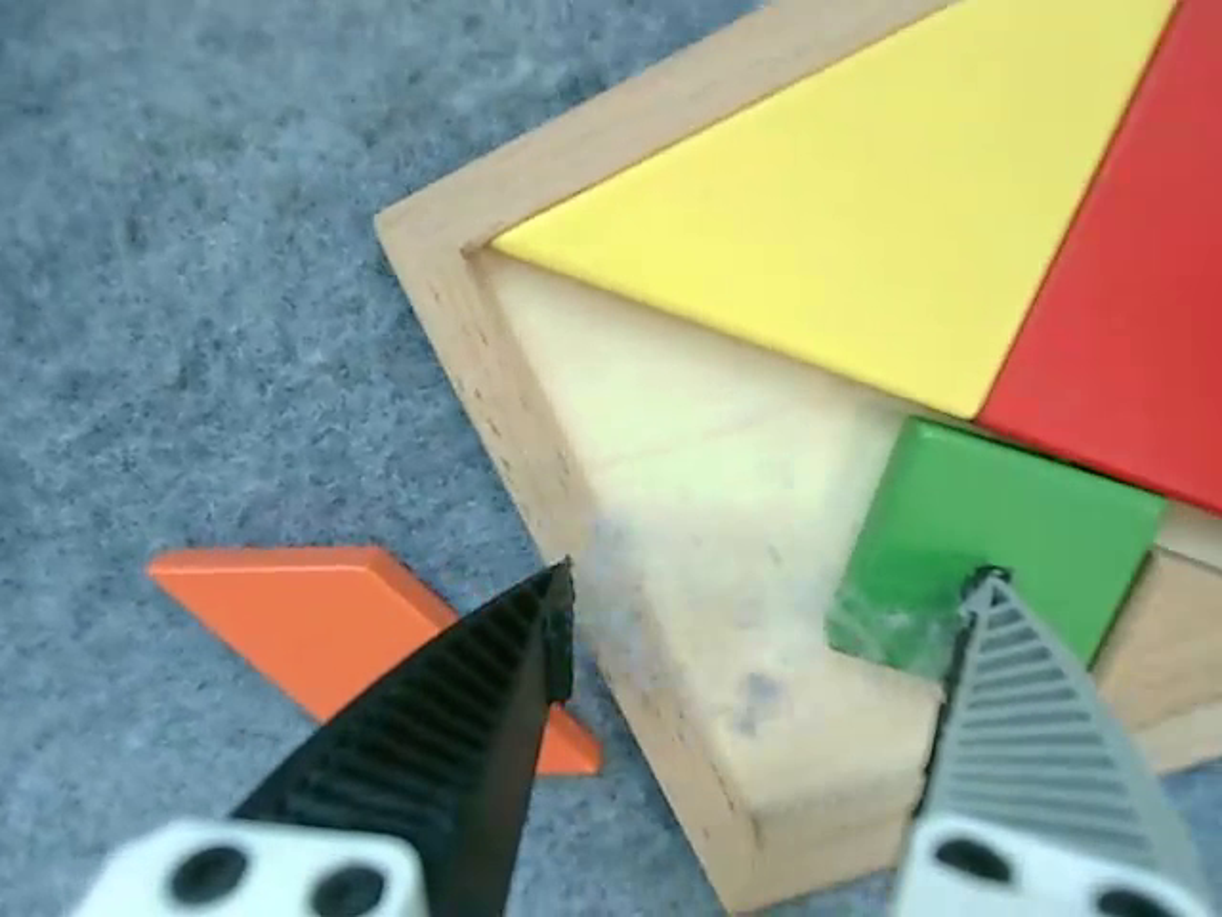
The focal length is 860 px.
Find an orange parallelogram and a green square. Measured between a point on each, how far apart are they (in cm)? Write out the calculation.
Orange parallelogram: at (335, 619), depth ≈ 13.0 cm
Green square: at (993, 537), depth ≈ 12.0 cm
Gap in the image plane ≈ 9.5 cm
Depth gap = 13.0 - 12.0 = 1.0 cm
Distance = √(gap in the image plane² + depth gap²) = √(9.5² + 1.0²) = 9.6 cm
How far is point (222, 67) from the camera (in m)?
0.120
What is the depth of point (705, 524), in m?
0.130
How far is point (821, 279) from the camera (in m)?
0.112
